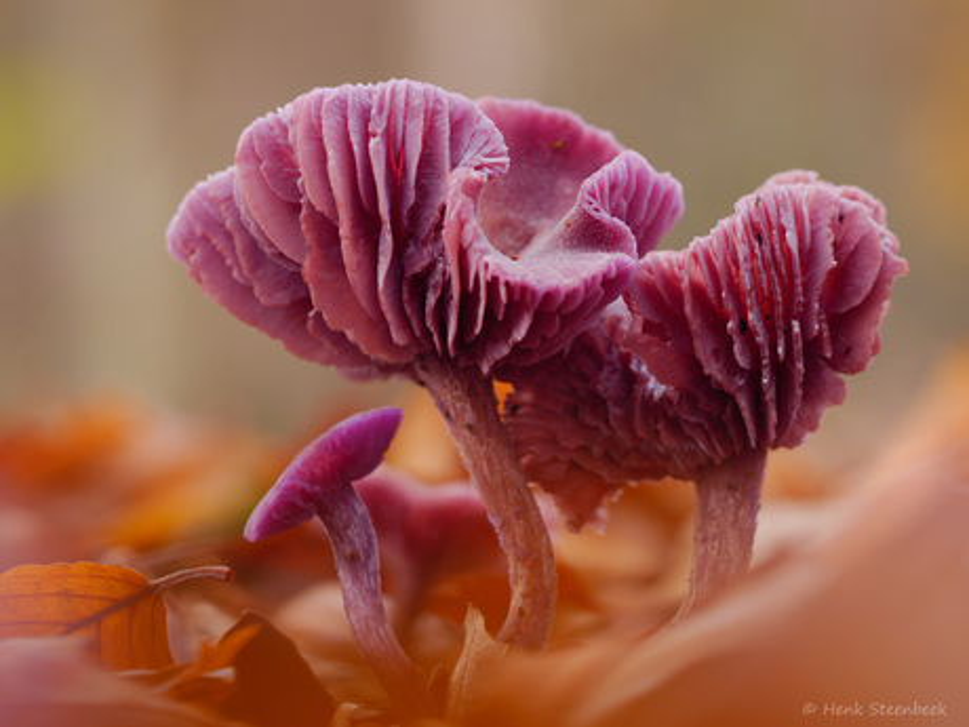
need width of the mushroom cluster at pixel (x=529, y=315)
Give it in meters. 0.063m
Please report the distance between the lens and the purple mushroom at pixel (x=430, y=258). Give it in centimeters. 14.0cm
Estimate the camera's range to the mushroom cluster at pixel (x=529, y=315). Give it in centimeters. 13.8cm
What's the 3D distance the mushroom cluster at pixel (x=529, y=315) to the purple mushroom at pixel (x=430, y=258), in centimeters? 1.0cm
